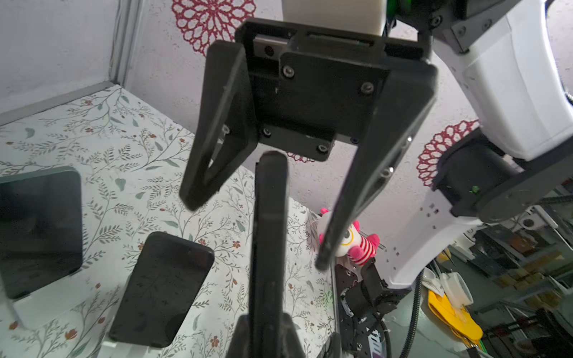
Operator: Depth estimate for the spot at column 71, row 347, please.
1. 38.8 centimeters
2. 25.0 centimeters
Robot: 2. 25.0 centimeters
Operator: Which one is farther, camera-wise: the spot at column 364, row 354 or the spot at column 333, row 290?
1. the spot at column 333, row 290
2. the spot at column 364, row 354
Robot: 1. the spot at column 333, row 290
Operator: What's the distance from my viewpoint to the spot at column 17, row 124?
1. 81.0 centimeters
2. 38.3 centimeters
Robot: 2. 38.3 centimeters
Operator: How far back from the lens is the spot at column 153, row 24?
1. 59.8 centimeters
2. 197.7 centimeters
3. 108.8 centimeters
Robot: 1. 59.8 centimeters
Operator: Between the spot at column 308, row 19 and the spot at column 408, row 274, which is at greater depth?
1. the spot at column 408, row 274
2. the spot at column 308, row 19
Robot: 1. the spot at column 408, row 274
